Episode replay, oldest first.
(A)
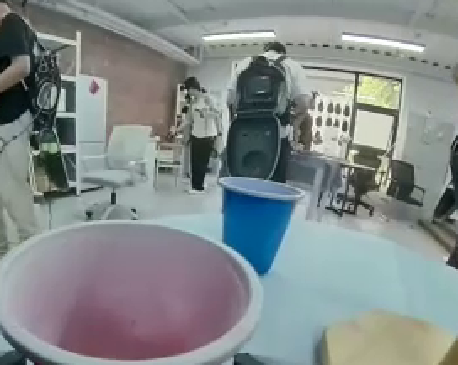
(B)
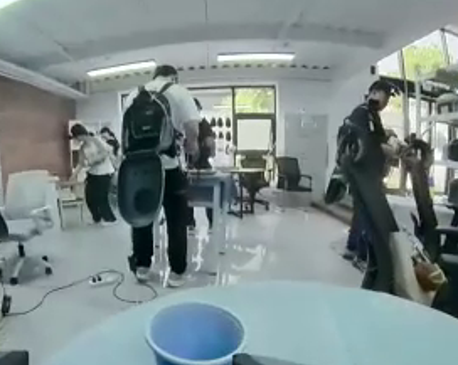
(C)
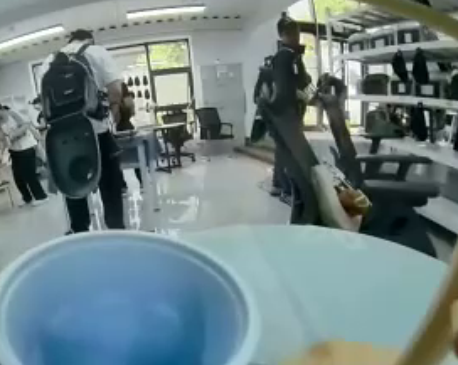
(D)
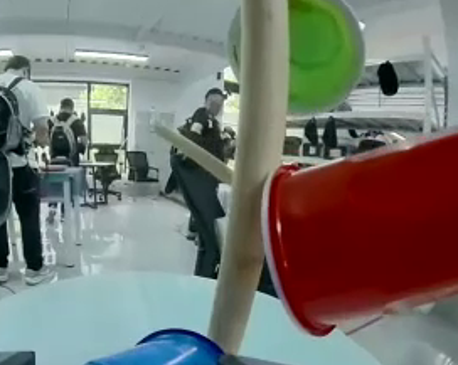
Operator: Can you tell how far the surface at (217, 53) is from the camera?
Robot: 4.5 meters
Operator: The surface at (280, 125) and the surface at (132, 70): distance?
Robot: 5.7 meters
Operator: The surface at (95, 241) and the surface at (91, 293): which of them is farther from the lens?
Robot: the surface at (95, 241)
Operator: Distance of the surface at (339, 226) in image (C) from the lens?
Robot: 1.0 meters
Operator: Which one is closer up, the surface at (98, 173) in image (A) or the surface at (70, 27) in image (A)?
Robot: the surface at (98, 173) in image (A)
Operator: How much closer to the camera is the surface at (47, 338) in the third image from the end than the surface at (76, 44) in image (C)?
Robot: 0.4 meters
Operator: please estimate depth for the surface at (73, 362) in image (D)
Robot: 0.2 meters
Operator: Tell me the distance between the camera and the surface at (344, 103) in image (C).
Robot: 1.6 meters
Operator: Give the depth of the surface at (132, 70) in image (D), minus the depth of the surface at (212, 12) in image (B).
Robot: 1.7 meters
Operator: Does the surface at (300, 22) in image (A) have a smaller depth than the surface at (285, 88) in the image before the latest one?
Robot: no
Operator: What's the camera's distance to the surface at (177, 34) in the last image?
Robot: 4.0 meters
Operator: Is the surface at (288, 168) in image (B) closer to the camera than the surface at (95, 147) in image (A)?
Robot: no
